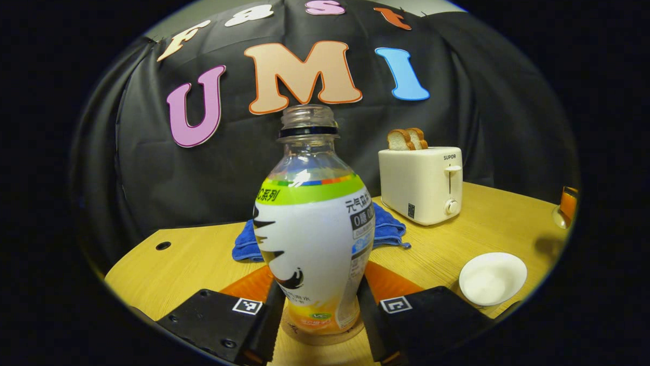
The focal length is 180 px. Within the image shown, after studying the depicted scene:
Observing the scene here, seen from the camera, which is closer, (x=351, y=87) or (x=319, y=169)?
(x=319, y=169)

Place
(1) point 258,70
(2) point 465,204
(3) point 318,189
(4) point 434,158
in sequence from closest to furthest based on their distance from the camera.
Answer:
(3) point 318,189
(4) point 434,158
(2) point 465,204
(1) point 258,70

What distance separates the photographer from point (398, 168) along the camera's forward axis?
0.369 metres

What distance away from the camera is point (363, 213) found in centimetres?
7.8

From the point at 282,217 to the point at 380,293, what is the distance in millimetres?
78

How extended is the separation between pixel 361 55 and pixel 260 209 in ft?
2.353

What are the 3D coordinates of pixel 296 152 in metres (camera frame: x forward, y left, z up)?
(0.083, 0.014, 0.017)

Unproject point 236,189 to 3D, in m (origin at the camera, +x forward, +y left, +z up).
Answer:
(0.537, 0.302, -0.027)

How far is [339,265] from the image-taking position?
74mm

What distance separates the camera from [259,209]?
0.076 m

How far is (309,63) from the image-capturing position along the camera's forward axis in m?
0.451

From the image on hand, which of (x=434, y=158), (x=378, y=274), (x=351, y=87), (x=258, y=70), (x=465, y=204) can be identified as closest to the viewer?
(x=378, y=274)

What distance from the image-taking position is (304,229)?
0.218 ft

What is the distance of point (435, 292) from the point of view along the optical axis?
61 mm

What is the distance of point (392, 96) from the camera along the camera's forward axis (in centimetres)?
53.6

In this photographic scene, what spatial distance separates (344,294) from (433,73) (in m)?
0.898

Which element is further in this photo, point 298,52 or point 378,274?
point 298,52

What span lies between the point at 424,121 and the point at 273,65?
596 millimetres

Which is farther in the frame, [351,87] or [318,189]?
[351,87]

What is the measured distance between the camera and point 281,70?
43.9 centimetres

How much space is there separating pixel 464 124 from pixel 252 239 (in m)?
0.927

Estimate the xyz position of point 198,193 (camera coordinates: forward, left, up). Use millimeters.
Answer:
(511, 462, -45)

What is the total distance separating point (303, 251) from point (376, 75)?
2.261 feet
